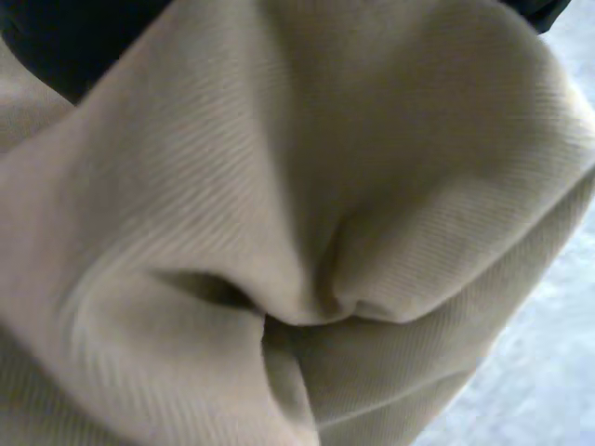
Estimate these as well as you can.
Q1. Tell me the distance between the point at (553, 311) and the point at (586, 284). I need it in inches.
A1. 3.3 in.

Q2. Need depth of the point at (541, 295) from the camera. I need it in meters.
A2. 0.596 m.

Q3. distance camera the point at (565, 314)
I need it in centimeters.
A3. 60.0 cm.

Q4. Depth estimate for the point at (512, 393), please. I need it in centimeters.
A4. 54.5 cm.

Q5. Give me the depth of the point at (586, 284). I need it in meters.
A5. 0.618 m.

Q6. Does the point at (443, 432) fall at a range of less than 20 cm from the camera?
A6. No.

